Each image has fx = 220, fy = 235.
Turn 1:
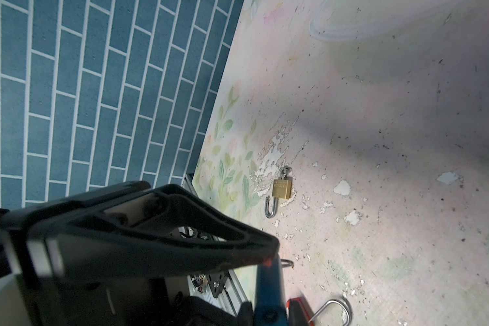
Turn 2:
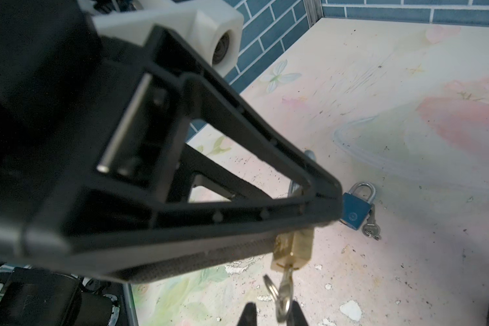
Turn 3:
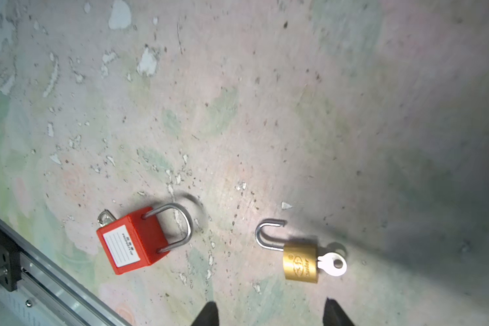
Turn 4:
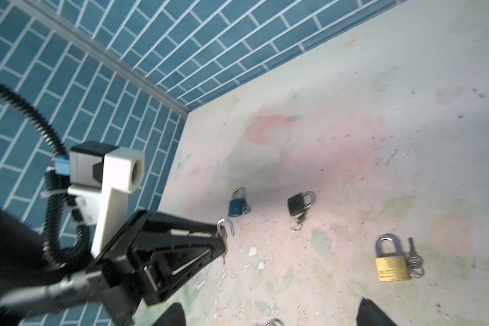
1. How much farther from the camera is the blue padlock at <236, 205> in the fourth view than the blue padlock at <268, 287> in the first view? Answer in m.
0.399 m
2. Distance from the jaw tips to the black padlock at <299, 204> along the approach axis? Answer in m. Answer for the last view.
Approx. 0.271 m
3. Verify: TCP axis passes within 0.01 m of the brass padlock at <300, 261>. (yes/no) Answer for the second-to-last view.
No
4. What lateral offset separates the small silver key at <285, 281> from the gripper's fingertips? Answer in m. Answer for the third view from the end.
Right 0.008 m
